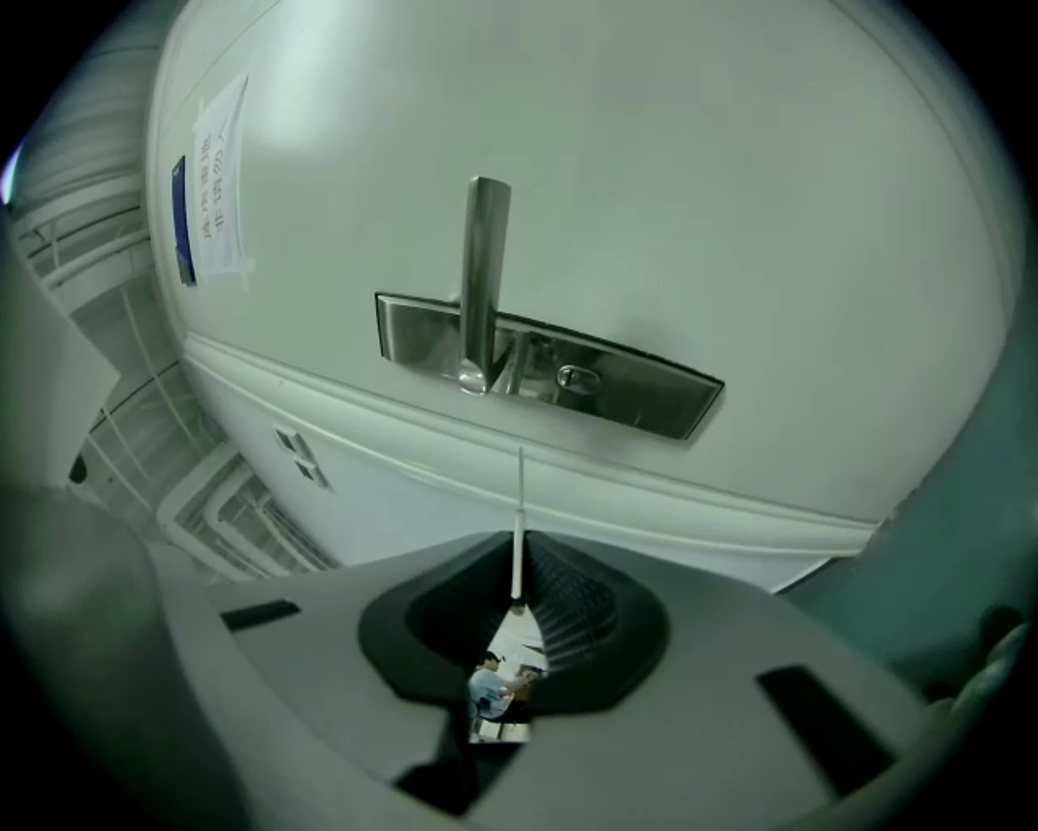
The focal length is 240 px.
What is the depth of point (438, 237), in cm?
15.8
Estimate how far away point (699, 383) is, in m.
0.173
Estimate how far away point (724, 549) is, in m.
0.281
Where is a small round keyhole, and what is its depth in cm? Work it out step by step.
Pixel: (568, 378)
Edges: (556, 372), (601, 387)
Apparent span = sqrt((601 - 556)**2 + (387 - 372)**2) = 47 px
Actual span ~ 3.9 cm
Depth = focal length * actual span / apparent span = 240 * 3.9 / 47 = 19.9 cm
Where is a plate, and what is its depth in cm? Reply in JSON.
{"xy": [625, 382], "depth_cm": 18.8}
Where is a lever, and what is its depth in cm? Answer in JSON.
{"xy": [482, 278], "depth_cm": 11.7}
